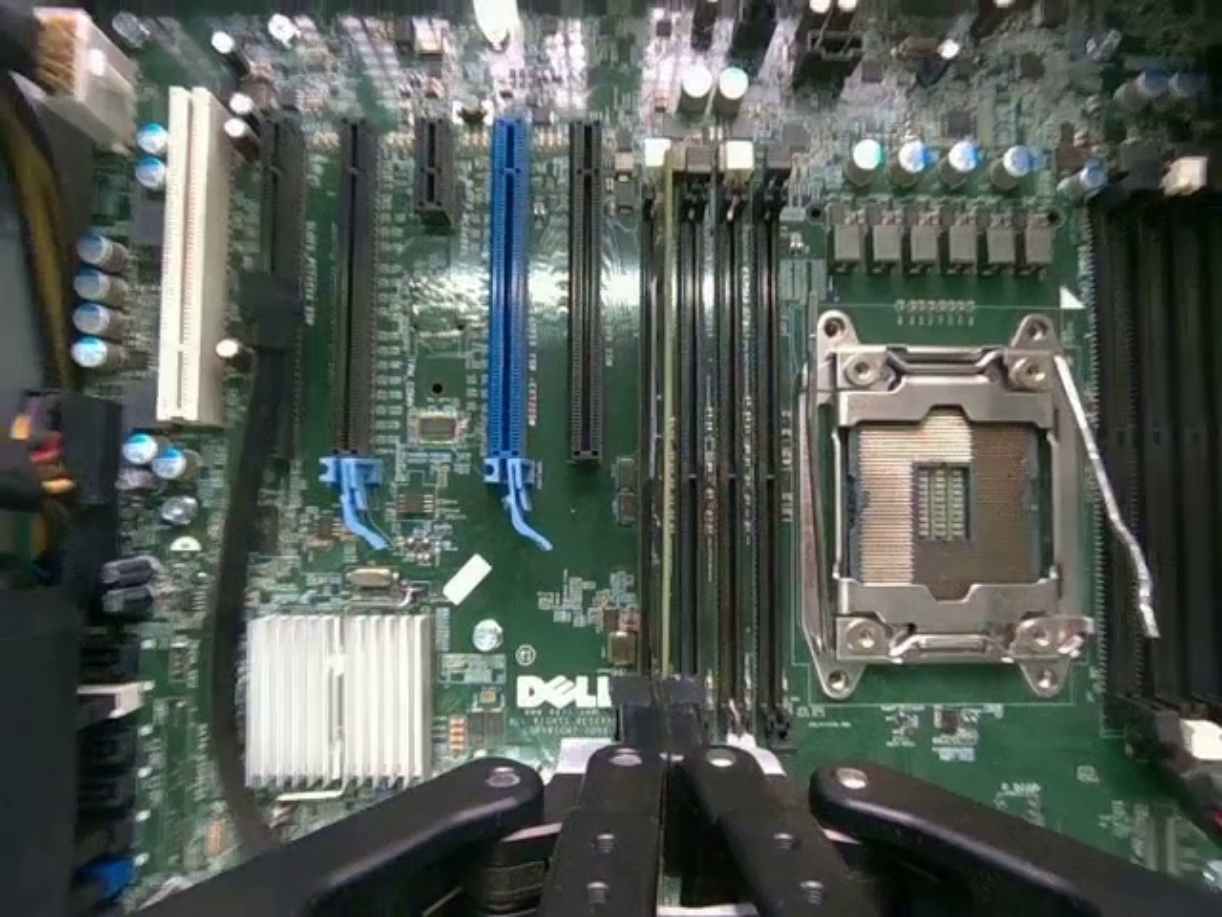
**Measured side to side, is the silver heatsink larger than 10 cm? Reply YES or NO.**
NO

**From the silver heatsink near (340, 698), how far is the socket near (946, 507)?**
The straight-line distance between the silver heatsink and the socket is 16.8 cm.

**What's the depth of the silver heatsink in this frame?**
From where the picture was taken, the silver heatsink is about 19.2 cm away.

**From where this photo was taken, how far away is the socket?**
The estimated depth of the socket from the camera is 20.2 cm.

